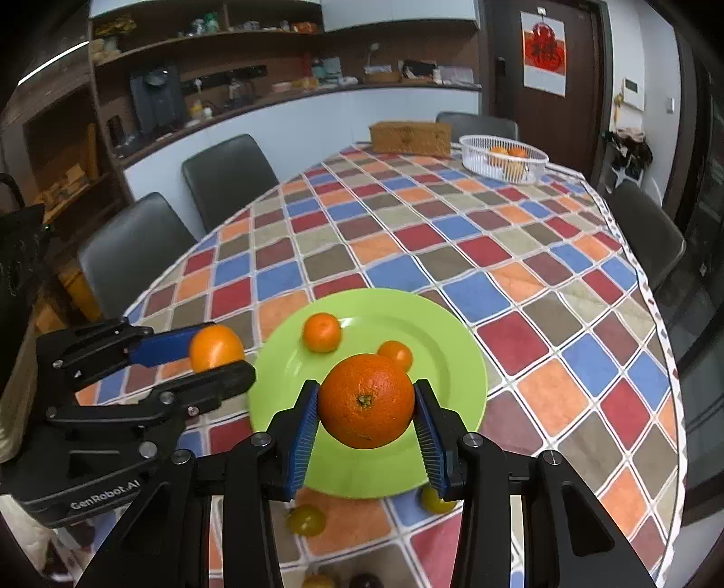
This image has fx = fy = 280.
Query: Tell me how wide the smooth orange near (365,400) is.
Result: ~3.9 cm
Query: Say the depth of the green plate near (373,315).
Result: ~30.2 cm
